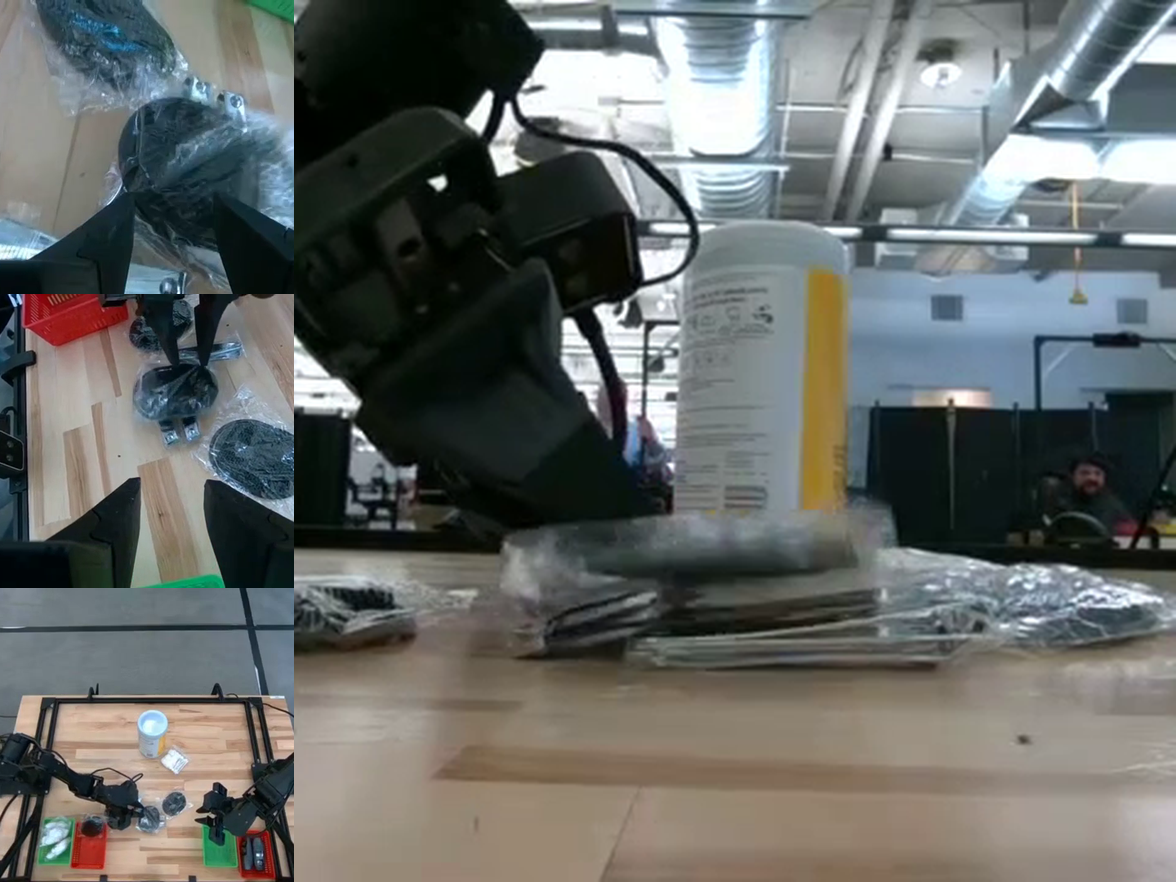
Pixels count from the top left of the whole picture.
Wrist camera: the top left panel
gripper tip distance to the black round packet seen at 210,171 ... 2.4 cm.
